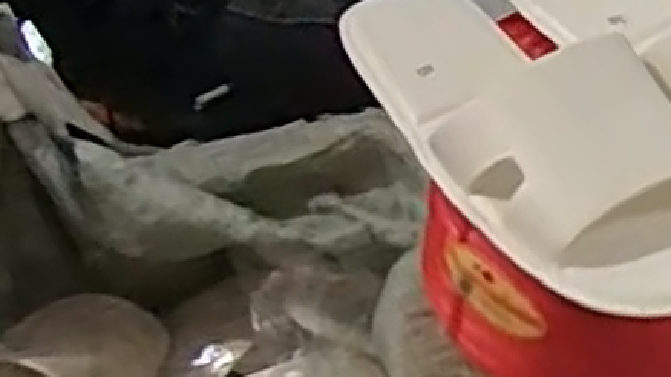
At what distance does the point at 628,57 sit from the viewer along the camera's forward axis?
574 millimetres

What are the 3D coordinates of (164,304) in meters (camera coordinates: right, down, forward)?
(-0.145, 0.099, 1.043)

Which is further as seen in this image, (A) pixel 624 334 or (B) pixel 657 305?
(A) pixel 624 334

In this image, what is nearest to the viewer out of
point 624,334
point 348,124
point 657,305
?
point 657,305

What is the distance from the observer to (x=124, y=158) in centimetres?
92.2

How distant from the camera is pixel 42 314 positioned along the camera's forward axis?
0.94m

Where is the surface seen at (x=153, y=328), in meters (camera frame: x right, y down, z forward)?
(-0.147, 0.114, 0.993)

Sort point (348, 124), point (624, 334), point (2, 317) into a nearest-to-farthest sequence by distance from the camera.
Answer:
point (624, 334) → point (348, 124) → point (2, 317)

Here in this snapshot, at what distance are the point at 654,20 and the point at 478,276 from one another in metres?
0.20

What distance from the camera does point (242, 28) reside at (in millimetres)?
1127

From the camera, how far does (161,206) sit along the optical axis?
0.88 m

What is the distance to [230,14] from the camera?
3.664ft

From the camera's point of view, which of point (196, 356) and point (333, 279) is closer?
point (333, 279)

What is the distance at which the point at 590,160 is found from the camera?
1.805 ft

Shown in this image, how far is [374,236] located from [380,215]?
2.4 cm

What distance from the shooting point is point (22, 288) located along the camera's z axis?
3.103ft

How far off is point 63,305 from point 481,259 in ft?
1.46

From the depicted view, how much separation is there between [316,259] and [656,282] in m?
0.35

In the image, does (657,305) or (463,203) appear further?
(463,203)

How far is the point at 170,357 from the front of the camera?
0.96 meters

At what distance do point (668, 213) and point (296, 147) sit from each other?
1.112 feet

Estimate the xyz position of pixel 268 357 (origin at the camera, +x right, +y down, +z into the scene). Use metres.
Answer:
(-0.051, 0.131, 0.941)

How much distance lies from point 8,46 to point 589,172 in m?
0.50
